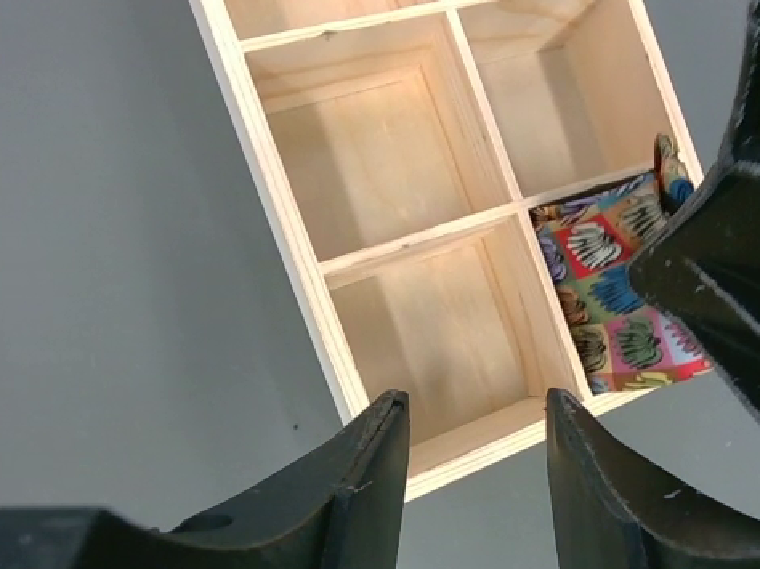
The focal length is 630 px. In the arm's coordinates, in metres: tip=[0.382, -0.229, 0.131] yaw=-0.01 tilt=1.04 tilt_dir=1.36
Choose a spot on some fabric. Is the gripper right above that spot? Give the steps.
Fabric: at (632, 348)
Where the gripper would land: (392, 407)
Offset right in the image ≈ 0.067 m
Offset up in the image ≈ 0.019 m
Image right, in the arm's axes = (cos(yaw), sin(yaw)) = (cos(-0.01), sin(-0.01)) = (1.000, -0.010)
Image up, in the arm's axes = (-sin(yaw), cos(yaw)) = (0.010, 1.000)
Move = offset right · image right + offset up · image up = 0.067 · (1.000, -0.010) + 0.019 · (0.010, 1.000) = (0.067, 0.018) m
Target = tip + move = (0.382, -0.229) + (0.067, 0.018) = (0.449, -0.211) m
Length of the move = √(0.067² + 0.018²) = 0.069 m
Lined up (within 0.02 m)? 0.069 ≥ 0.02, so no
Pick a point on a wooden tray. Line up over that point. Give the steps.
Wooden tray: at (425, 90)
Where the gripper would land: (392, 407)
Offset right in the image ≈ 0.009 m
Offset up in the image ≈ 0.129 m
Image right, in the arm's axes = (cos(yaw), sin(yaw)) = (cos(-0.01), sin(-0.01)) = (1.000, -0.010)
Image up, in the arm's axes = (-sin(yaw), cos(yaw)) = (0.010, 1.000)
Move = offset right · image right + offset up · image up = 0.009 · (1.000, -0.010) + 0.129 · (0.010, 1.000) = (0.010, 0.129) m
Target = tip + move = (0.382, -0.229) + (0.010, 0.129) = (0.392, -0.100) m
Length of the move = √(0.010² + 0.129²) = 0.129 m
Already lined up (within 0.02 m)? 0.129 ≥ 0.02, so no
